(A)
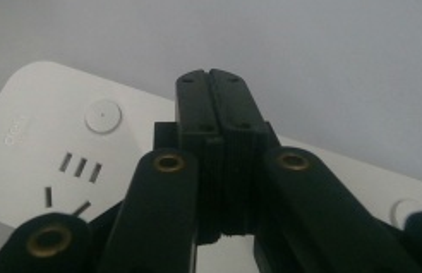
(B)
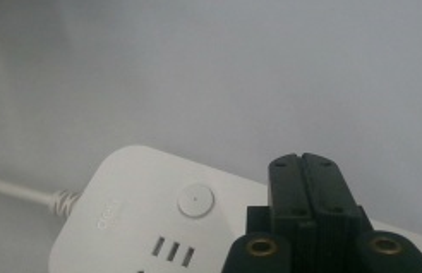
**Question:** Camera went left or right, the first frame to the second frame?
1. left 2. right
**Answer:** 1

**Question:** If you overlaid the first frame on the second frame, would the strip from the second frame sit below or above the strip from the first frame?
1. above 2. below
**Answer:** 2

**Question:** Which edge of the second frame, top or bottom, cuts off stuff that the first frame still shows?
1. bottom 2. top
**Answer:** 1

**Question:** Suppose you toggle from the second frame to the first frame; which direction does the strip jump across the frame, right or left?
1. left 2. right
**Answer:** 1

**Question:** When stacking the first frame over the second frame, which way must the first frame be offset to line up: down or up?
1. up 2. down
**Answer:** 2

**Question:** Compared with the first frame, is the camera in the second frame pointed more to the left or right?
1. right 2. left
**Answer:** 2

